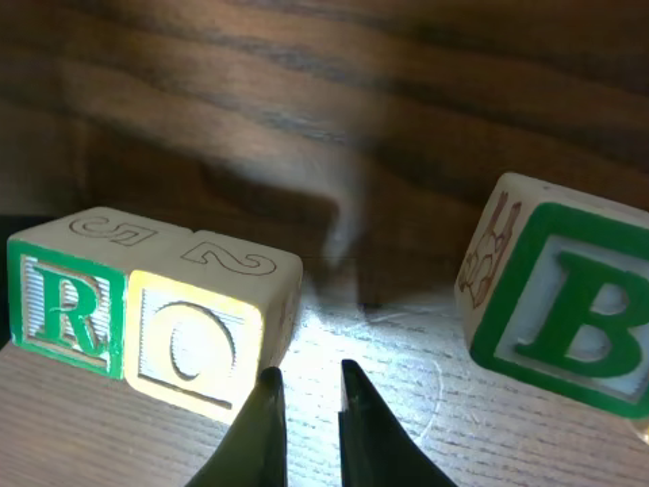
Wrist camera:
### Is the spot at (360, 233) further back in the scene than the spot at (475, 286)? Format: JSON
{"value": true}

### Depth-wise, which is further back, the spot at (591, 388) or the spot at (323, 131)? Format: JSON
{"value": "spot at (323, 131)"}

### Camera distance of the spot at (449, 299)? [inches] Format: JSON
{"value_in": 4.1}

### How far off is the spot at (291, 183) from whoever took this picture? [inches] Format: JSON
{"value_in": 4.1}

